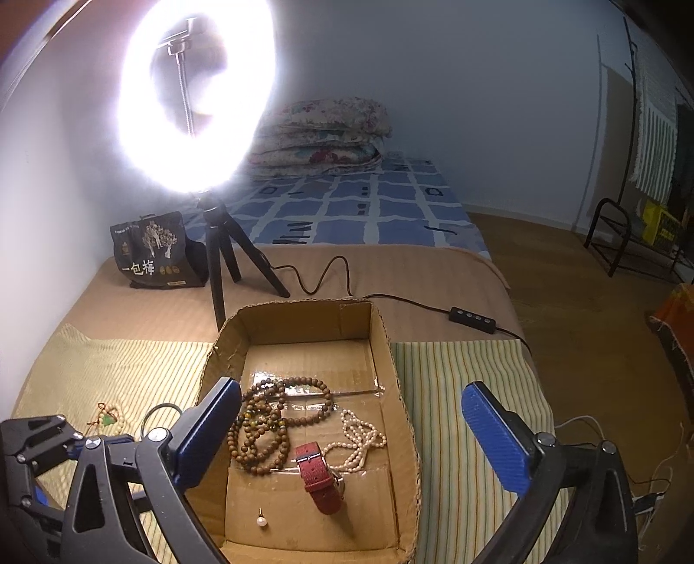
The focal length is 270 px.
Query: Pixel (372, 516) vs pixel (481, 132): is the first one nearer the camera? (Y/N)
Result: Y
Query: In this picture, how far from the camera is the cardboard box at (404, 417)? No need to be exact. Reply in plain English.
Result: The distance from the camera to the cardboard box at (404, 417) is 0.19 m.
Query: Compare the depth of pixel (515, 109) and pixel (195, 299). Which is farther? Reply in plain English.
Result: Between pixel (515, 109) and pixel (195, 299), the greater distance from the camera belongs to pixel (515, 109).
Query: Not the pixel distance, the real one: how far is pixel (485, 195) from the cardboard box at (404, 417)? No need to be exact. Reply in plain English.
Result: Measured point to point, pixel (485, 195) and the cardboard box at (404, 417) are 1.63 m apart.
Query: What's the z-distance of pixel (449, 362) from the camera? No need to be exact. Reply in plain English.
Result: From where the picture was taken, pixel (449, 362) is about 0.30 m away.
